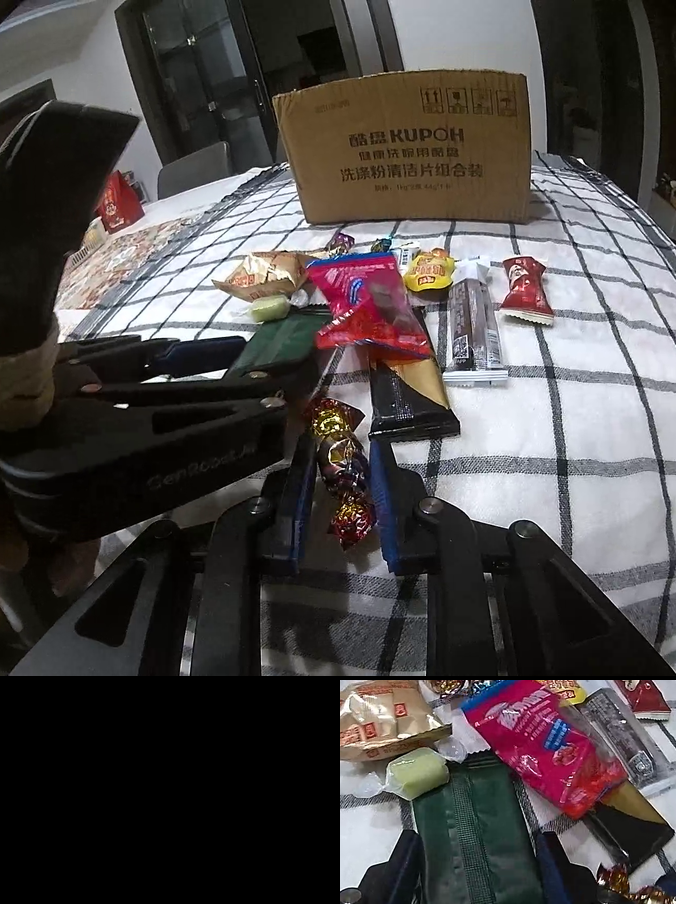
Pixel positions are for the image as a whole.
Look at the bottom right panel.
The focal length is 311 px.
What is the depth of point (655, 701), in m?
0.188
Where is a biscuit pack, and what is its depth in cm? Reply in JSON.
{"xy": [375, 725], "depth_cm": 13.3}
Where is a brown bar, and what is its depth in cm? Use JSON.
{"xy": [623, 735], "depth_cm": 16.6}
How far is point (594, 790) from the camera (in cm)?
12.8
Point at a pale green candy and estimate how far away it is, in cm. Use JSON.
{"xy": [416, 773], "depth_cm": 13.3}
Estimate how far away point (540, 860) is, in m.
0.109
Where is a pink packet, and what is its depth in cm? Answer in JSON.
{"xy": [542, 740], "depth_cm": 13.5}
